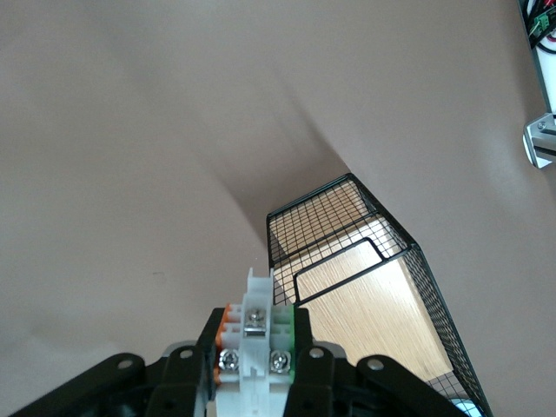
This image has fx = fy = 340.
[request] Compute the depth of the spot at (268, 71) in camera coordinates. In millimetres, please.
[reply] It's about 481 millimetres away.
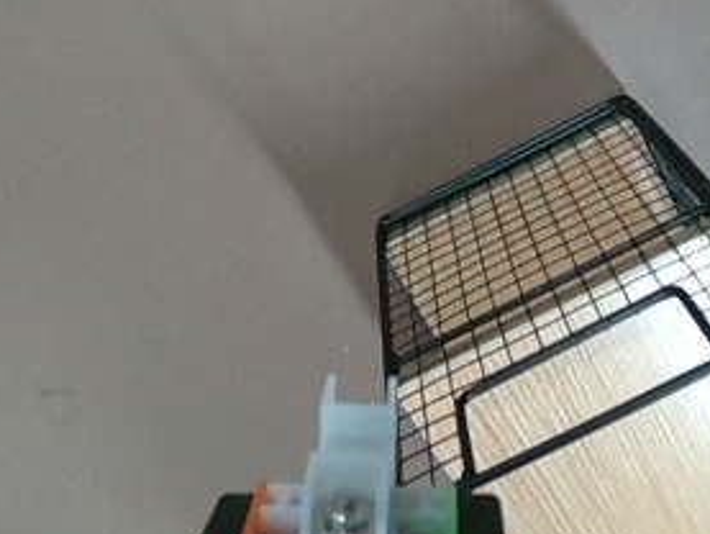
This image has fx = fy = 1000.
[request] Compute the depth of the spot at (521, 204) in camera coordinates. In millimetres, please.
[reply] It's about 501 millimetres away.
